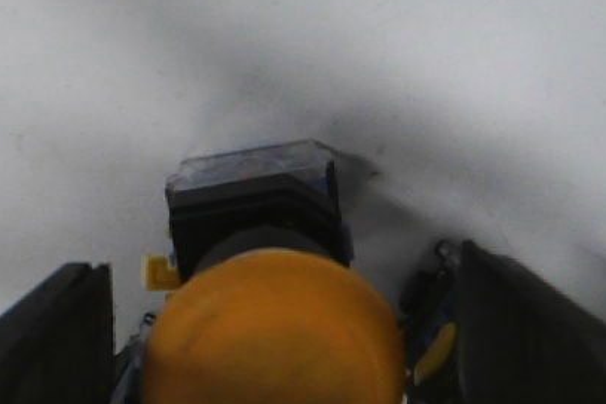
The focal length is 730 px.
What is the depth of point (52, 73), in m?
0.17
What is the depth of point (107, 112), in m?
0.17
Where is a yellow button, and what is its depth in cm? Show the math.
Location: (274, 366)
Endpoints: (144, 374), (403, 374)
Size in the image = 403 - 144 = 259 px
True size ≈ 3.7 cm
Depth = focal length × true size / size in the image = 730 × 3.7 / 259 = 10.4 cm
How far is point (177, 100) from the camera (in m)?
0.17
